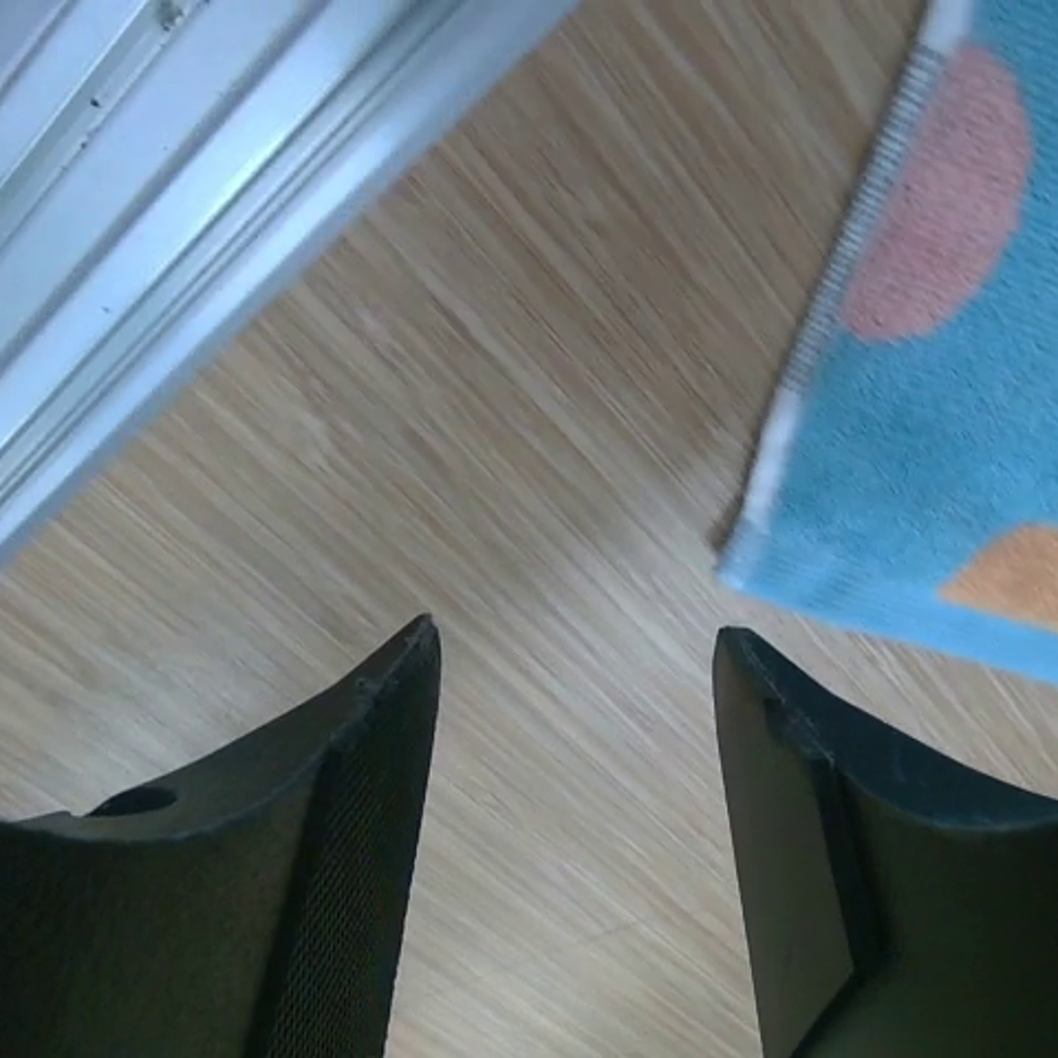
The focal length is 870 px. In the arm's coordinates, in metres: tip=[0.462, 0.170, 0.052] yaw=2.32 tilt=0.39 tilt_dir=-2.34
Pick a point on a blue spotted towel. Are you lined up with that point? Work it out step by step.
Blue spotted towel: at (1030, 463)
Going straight down, the gripper lands at: (589, 535)
Error right in the picture: about 0.086 m
Error up in the picture: about 0.020 m
Picture right, in the arm's axes = (cos(yaw), sin(yaw)) = (cos(2.32), sin(2.32)) = (-0.681, 0.732)
Picture up, in the arm's axes = (-sin(yaw), cos(yaw)) = (-0.732, -0.681)
Move = error right * picture right + error up * picture up = 0.086 * (-0.681, 0.732) + 0.020 * (-0.732, -0.681) = (-0.073, 0.049) m
Goal = tip + move = (0.462, 0.170) + (-0.073, 0.049) = (0.389, 0.219) m
Distance to move = sqrt((-0.073)^2 + 0.049^2) = 0.088 m
Lined up (within 0.02 m)? 0.088 >= 0.02, so no
